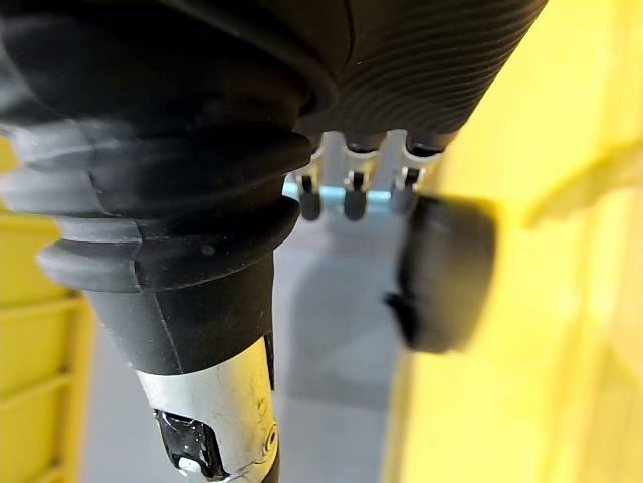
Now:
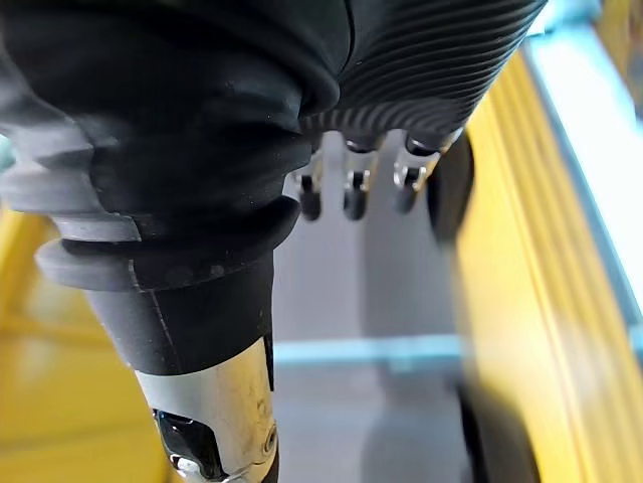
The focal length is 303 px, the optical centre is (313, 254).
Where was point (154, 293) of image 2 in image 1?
on the gripper
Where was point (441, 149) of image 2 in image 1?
on the gripper
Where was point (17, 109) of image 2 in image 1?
on the gripper
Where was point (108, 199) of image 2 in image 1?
on the gripper
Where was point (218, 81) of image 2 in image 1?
on the gripper
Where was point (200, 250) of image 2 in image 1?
on the gripper
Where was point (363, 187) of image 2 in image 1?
on the gripper
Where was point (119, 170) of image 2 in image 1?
on the gripper
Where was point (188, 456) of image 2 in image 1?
on the gripper
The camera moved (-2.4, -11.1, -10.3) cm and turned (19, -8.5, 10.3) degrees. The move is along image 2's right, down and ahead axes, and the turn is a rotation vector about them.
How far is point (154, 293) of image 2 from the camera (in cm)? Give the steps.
Match in image 1: it moves with the camera, so can't triangulate
Depth by eye ≈ 6.9 cm
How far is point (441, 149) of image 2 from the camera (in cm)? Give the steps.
Match in image 1: it moves with the camera, so can't triangulate
Depth by eye ≈ 13.5 cm
